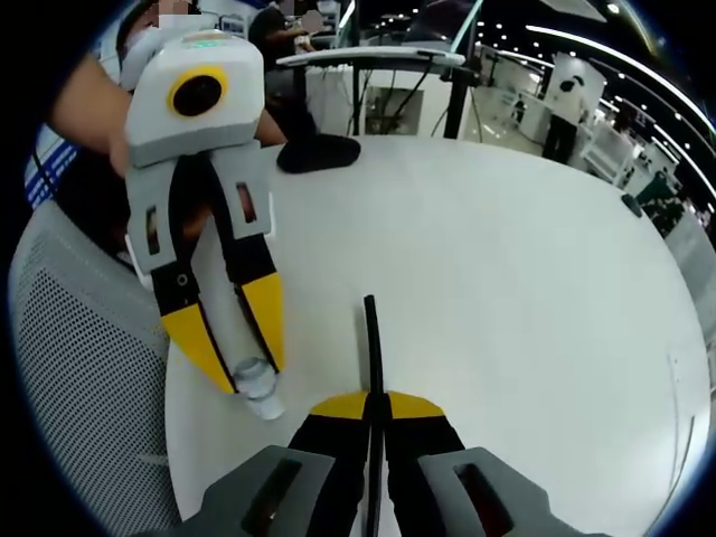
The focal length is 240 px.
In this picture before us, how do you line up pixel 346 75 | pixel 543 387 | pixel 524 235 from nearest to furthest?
pixel 543 387, pixel 524 235, pixel 346 75

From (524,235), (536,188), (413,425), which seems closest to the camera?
(413,425)

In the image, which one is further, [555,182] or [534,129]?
[534,129]

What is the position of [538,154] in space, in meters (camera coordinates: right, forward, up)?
(2.269, 2.232, 1.655)

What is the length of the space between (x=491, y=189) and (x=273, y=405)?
0.300 m

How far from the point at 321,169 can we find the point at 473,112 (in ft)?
13.591

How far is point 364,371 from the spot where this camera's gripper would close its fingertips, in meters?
0.011

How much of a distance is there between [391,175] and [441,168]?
71mm

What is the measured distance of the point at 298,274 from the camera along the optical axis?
16.5 cm

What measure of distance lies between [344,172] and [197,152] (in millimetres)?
175

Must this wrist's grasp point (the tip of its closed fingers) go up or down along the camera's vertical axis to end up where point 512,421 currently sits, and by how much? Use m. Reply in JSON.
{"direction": "down", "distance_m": 0.027}

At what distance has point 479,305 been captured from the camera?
155 mm

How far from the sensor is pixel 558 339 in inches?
5.42

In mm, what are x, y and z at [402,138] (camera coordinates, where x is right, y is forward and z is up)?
(50, 313, 214)

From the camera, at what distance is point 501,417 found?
0.109 meters

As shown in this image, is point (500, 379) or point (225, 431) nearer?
point (225, 431)

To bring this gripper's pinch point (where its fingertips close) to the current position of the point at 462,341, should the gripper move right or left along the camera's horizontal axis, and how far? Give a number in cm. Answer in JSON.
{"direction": "right", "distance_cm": 5.6}

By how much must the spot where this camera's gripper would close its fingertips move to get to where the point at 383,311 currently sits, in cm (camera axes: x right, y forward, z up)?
(0.5, 2.5, 4.1)

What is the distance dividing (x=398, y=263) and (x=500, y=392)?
11.6 centimetres

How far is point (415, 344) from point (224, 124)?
164mm

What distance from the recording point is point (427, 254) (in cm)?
18.0

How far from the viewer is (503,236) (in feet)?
0.648

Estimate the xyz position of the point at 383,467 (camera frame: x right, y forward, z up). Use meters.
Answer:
(0.008, 0.098, -0.102)

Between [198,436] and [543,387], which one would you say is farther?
[543,387]

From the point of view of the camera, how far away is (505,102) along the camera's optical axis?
8.695 feet

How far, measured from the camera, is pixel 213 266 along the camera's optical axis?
16.7 centimetres

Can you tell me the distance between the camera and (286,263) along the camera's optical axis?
0.560 ft
